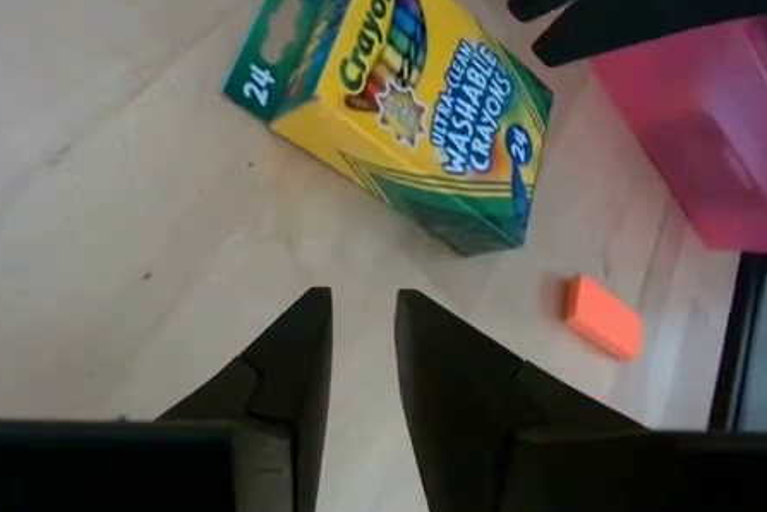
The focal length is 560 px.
- forward gap from fingertips along the approach axis to the box near (404, 95): 9 centimetres
